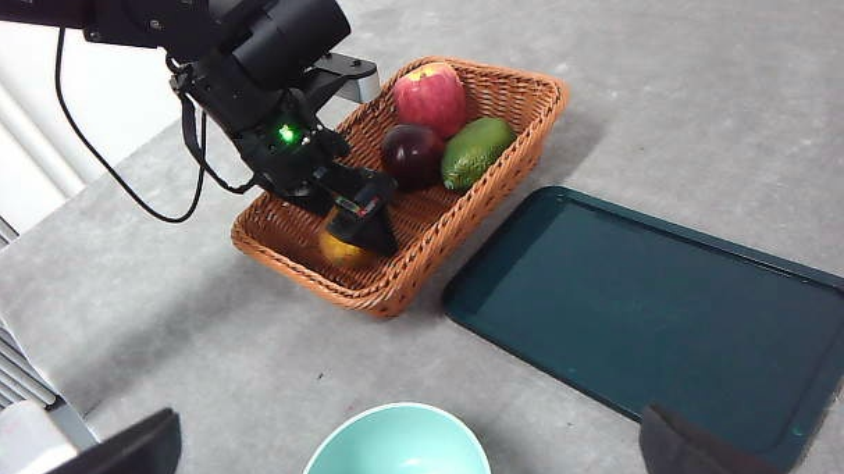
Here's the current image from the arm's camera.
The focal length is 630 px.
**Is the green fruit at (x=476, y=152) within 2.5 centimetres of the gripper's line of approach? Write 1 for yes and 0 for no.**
0

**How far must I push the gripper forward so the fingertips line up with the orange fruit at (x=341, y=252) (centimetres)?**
Roughly 40.6 centimetres.

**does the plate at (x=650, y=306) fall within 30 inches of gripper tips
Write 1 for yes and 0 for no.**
1

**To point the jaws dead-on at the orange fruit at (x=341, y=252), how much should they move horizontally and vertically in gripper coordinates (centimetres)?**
Move the gripper 6.0 centimetres to the left and 10.4 centimetres down.

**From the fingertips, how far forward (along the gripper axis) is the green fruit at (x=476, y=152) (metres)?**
0.440 metres along the approach axis.

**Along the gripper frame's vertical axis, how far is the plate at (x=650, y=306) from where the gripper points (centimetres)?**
For the arm to point straight at the plate at (x=650, y=306), its up/down shift in the gripper's own frame is 11.5 centimetres down.

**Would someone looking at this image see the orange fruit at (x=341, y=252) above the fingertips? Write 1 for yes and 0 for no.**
1.

